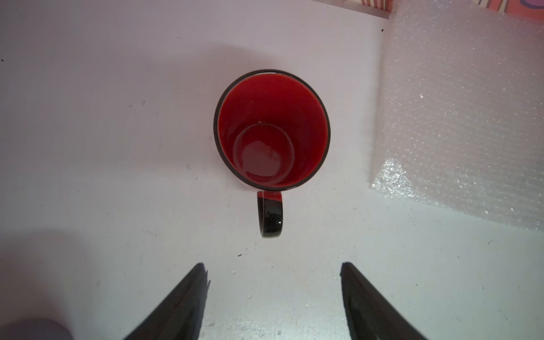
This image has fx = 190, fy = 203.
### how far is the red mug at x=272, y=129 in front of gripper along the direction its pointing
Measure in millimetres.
roughly 158 millimetres

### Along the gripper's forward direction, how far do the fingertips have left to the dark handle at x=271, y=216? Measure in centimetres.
roughly 5 centimetres

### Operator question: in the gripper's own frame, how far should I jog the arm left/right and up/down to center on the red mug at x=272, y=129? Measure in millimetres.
1 millimetre to the right, 23 millimetres up

